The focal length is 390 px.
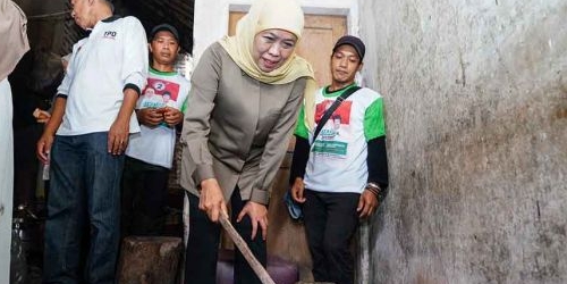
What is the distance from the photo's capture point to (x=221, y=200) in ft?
5.20

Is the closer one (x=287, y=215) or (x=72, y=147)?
(x=72, y=147)

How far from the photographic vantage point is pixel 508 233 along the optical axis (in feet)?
4.74

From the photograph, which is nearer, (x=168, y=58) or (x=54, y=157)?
(x=54, y=157)

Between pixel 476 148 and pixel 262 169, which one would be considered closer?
pixel 476 148

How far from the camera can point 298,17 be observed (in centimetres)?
193

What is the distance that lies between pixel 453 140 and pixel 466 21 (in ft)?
1.73

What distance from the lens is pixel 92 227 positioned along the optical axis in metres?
2.41

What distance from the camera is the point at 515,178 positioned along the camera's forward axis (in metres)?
1.42

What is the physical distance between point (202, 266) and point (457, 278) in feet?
3.98

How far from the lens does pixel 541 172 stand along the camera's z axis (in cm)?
130

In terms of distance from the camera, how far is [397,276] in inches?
98.0

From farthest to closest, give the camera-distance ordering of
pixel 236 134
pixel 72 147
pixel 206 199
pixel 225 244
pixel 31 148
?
pixel 31 148 → pixel 225 244 → pixel 72 147 → pixel 236 134 → pixel 206 199

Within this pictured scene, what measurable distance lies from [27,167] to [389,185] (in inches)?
158

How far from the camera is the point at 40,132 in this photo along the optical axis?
432 centimetres

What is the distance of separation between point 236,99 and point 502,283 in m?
1.40

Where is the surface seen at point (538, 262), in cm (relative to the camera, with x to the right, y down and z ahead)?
(82, 39, 130)

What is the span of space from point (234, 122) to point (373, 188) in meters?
1.08

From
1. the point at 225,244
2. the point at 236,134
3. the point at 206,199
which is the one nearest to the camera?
the point at 206,199

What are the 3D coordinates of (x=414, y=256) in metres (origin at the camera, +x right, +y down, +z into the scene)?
(0.75, 0.66, 2.26)

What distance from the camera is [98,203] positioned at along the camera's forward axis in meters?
2.36

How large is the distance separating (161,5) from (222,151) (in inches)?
362

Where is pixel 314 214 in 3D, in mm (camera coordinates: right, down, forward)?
(210, 498, 2674)
